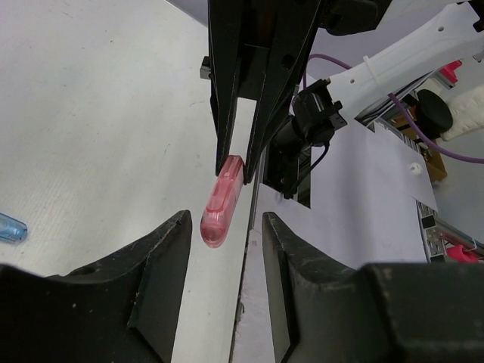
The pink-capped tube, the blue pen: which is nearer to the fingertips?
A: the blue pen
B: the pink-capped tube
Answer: B
